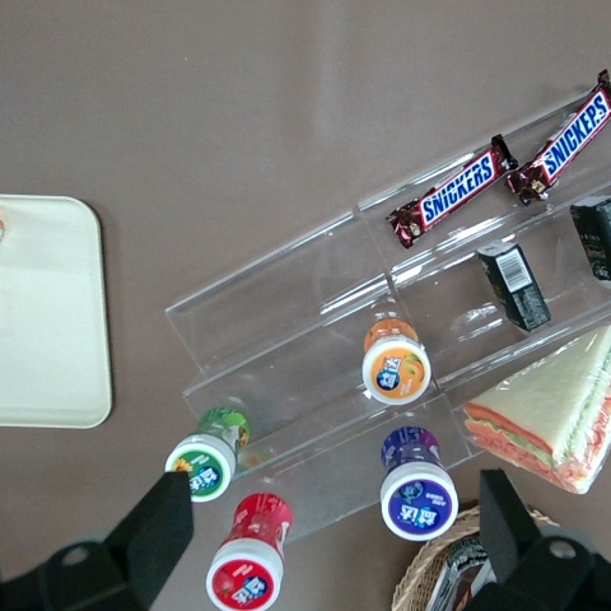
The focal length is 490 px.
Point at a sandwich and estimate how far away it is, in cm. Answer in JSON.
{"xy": [550, 419], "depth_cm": 33.3}
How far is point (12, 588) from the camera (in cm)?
9.5
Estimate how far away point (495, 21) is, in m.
0.498
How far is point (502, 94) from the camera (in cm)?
51.1
